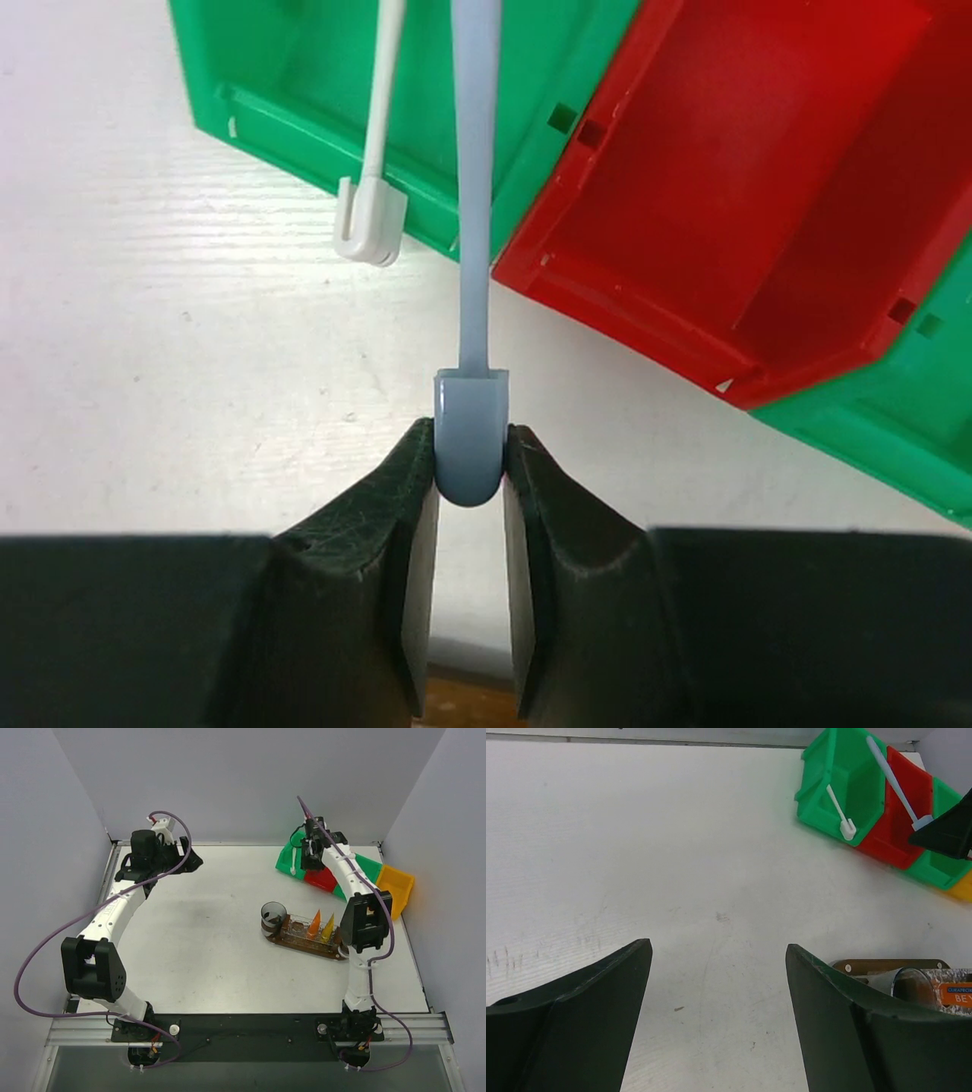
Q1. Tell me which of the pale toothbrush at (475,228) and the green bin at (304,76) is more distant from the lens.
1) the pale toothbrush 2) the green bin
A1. 2

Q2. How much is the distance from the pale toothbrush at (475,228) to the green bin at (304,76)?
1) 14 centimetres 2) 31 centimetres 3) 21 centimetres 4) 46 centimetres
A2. 1

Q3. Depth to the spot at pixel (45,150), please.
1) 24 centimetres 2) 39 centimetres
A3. 1

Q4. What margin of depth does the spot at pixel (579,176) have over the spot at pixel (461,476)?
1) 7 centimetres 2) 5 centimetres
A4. 2

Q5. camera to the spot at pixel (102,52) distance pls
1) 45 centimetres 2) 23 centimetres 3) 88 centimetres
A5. 2

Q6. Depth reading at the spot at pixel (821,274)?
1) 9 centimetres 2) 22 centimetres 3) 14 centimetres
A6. 2

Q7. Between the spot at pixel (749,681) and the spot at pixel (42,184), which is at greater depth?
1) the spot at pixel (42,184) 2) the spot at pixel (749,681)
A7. 1

